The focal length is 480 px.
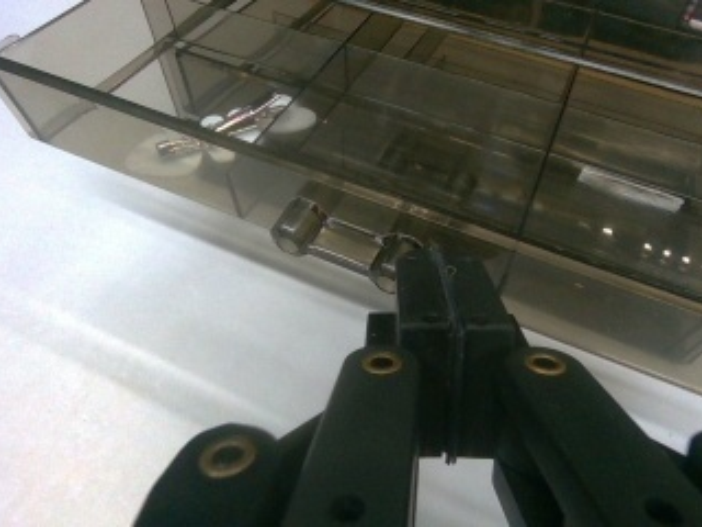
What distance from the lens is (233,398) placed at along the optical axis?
17.5cm

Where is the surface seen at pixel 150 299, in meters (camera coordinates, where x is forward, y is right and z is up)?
(0.200, -0.081, -0.015)

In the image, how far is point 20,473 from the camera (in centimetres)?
16.1

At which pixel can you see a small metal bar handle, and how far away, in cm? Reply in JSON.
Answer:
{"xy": [334, 242], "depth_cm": 13.3}

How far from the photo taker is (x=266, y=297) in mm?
200

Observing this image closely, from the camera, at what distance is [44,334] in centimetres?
19.1

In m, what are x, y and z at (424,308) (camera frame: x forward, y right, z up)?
(0.082, 0.013, -0.008)

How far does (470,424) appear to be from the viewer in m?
0.079

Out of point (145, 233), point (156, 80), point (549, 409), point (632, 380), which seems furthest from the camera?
point (145, 233)

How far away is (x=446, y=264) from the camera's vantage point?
9.8 centimetres

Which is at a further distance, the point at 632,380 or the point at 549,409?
the point at 632,380

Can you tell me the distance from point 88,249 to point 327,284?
0.106m

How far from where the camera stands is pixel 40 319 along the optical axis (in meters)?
0.195

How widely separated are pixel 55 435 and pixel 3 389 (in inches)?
1.14

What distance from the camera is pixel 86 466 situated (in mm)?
162

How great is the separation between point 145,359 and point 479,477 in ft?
0.420

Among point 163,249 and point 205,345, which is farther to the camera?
point 163,249

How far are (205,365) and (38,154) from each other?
156 millimetres
